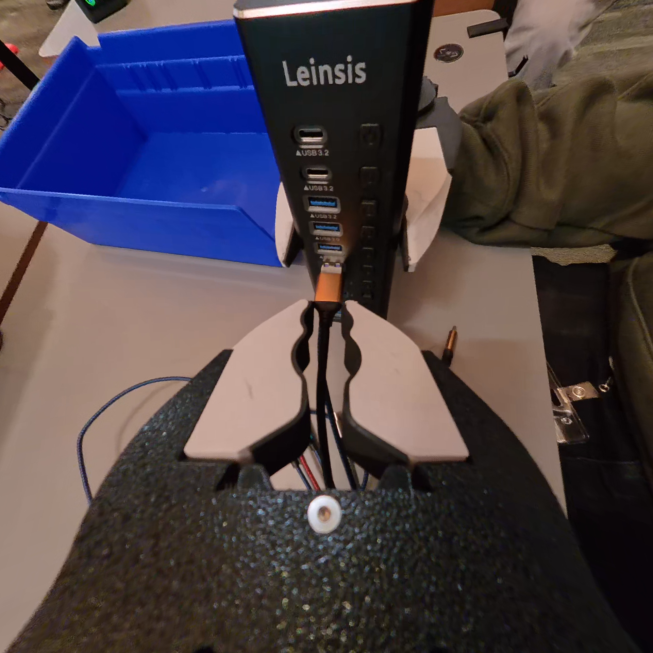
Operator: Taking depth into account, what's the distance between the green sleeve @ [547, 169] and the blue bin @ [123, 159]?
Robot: 48.2 centimetres
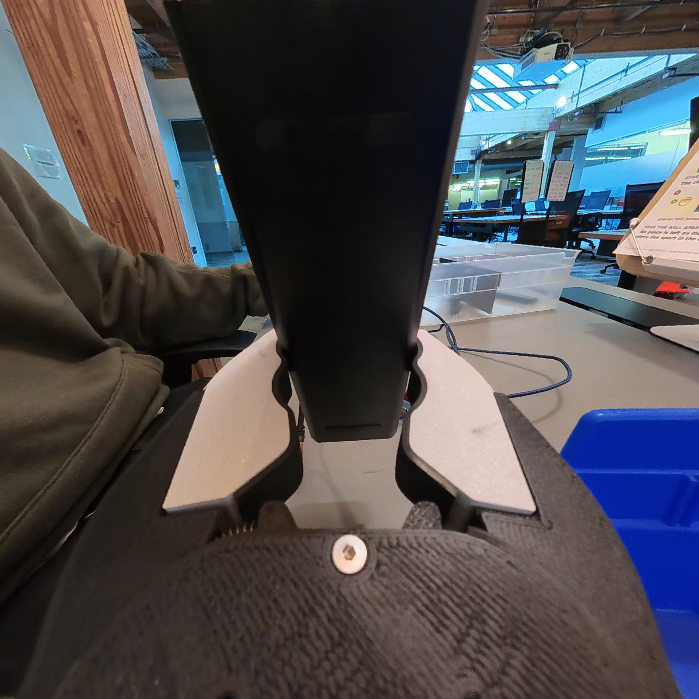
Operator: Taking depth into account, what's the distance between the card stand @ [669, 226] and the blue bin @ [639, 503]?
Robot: 42.0 centimetres
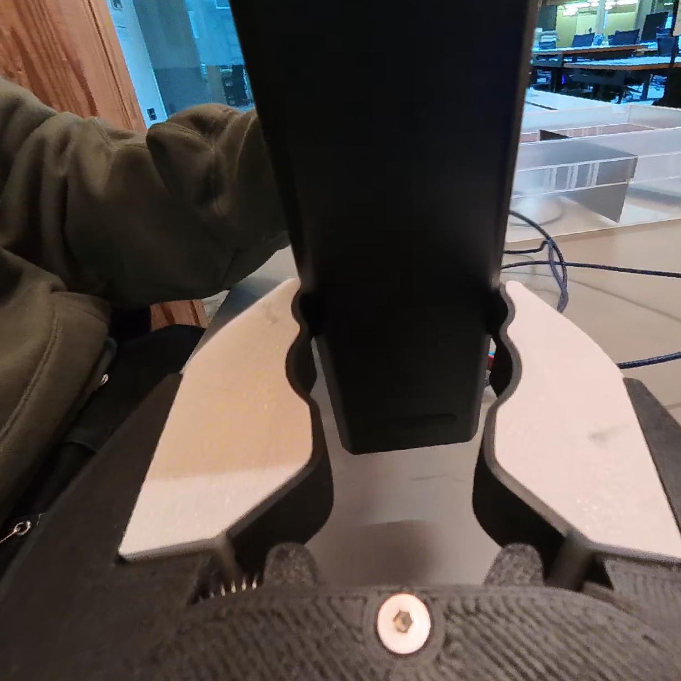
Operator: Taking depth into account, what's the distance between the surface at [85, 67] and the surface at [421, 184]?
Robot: 91.8 centimetres
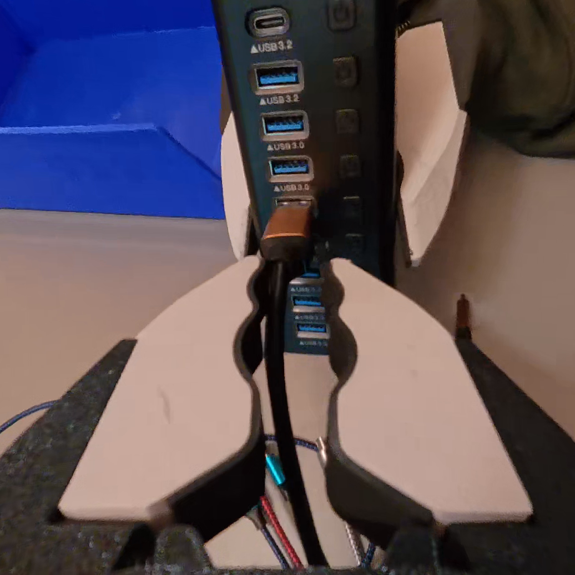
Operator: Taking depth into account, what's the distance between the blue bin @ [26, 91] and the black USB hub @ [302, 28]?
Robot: 40.6 centimetres
